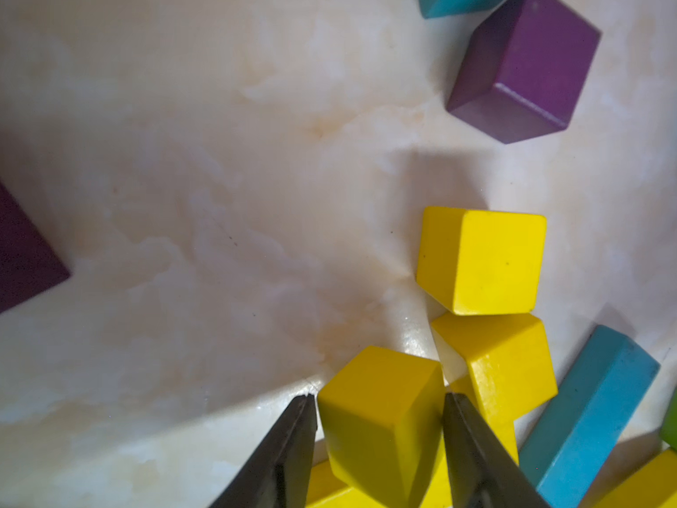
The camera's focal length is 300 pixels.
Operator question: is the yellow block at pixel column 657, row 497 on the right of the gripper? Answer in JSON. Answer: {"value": true}
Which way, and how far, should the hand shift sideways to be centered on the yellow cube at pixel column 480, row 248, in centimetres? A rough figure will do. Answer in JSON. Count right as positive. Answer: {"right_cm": 3}
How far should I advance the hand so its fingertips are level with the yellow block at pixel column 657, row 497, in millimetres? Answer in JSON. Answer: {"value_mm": 15}
